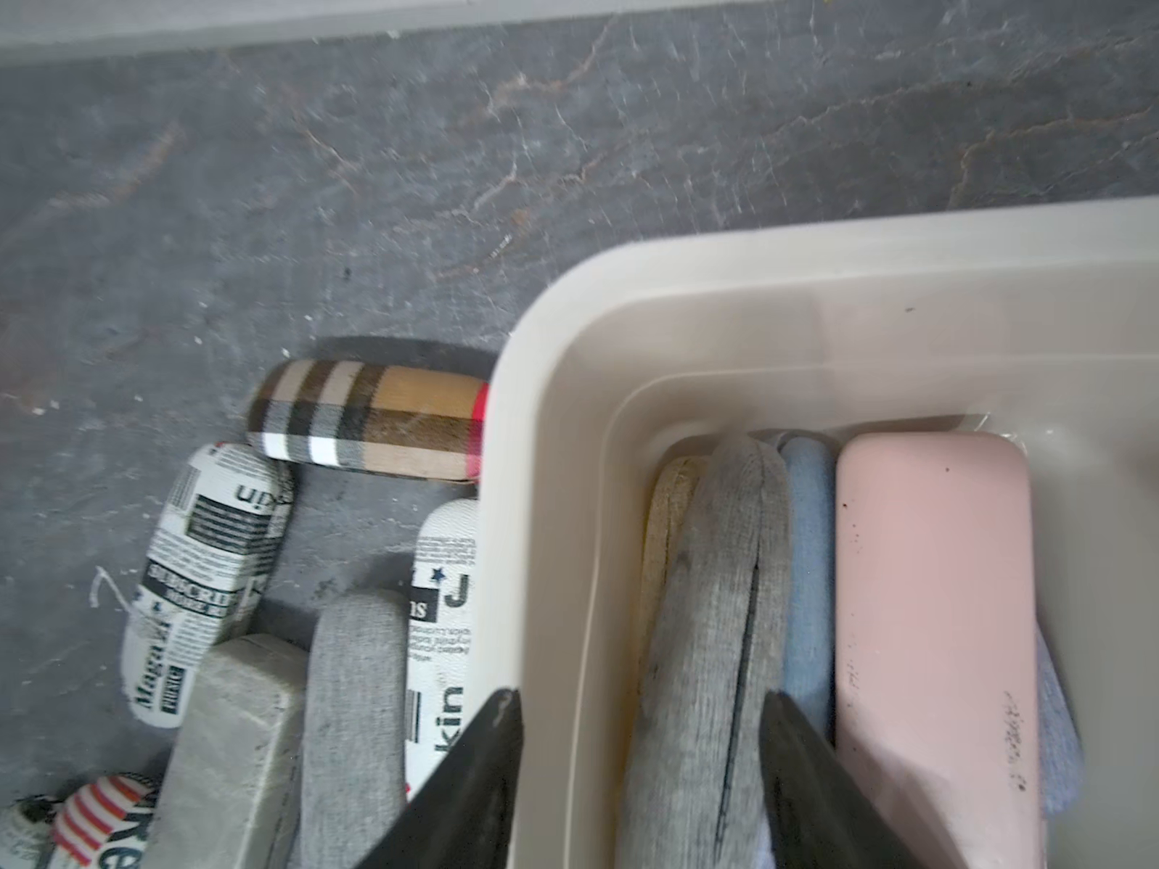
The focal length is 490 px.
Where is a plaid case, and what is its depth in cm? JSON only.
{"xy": [345, 415], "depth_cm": 27.3}
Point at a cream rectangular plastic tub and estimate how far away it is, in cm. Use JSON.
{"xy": [1148, 336], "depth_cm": 12.8}
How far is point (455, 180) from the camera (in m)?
0.325
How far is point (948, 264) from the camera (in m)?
0.103
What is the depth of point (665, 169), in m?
0.304
